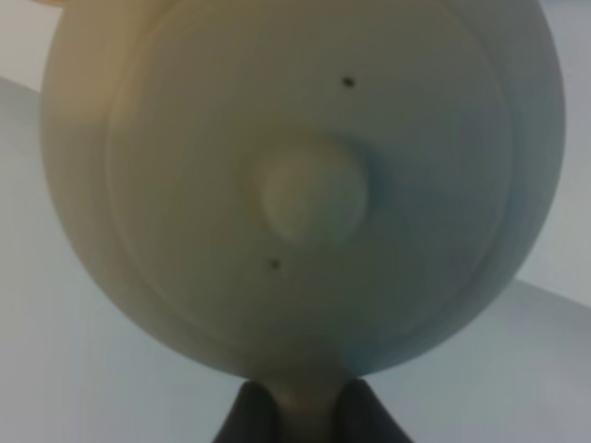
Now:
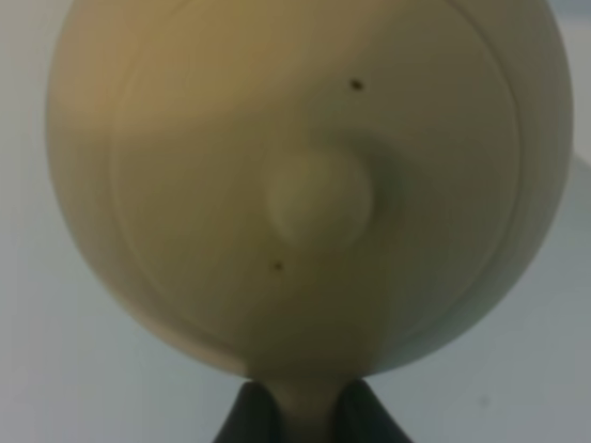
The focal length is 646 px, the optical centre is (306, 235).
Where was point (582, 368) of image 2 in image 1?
hidden
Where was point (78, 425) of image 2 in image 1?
out of view
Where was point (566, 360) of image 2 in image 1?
hidden
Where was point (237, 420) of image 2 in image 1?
on the gripper
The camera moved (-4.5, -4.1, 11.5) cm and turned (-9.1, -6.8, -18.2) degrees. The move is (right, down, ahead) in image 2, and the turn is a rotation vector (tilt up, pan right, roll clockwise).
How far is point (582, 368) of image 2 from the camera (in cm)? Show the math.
Same point in image 1: hidden, so can't triangulate
Depth by eye ≈ 28.7 cm
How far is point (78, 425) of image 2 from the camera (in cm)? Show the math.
Same point in image 1: out of view, so can't triangulate
Depth by eye ≈ 26.9 cm
